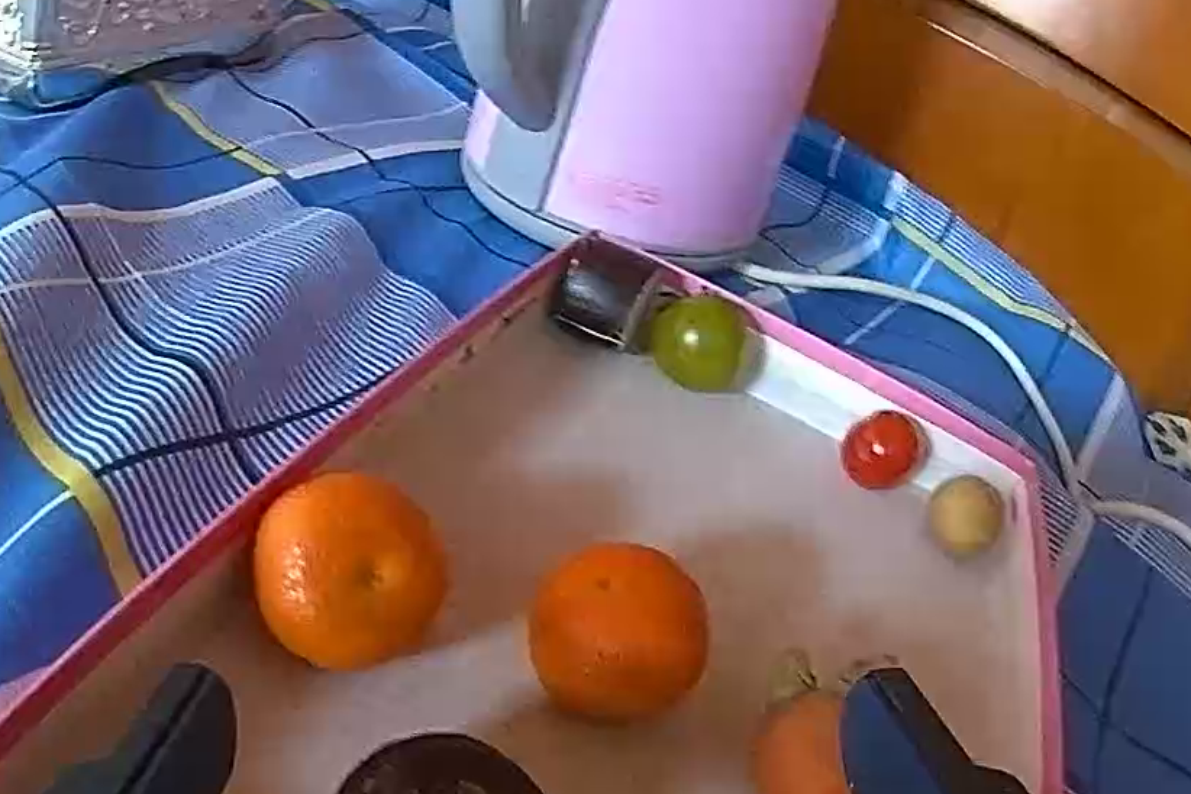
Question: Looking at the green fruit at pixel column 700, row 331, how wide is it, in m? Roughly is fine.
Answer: 0.03m

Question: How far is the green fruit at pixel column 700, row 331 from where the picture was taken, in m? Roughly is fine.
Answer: 0.29m

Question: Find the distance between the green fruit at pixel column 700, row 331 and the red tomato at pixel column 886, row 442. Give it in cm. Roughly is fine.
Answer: 7cm

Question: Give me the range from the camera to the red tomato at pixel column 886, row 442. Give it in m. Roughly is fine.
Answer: 0.28m

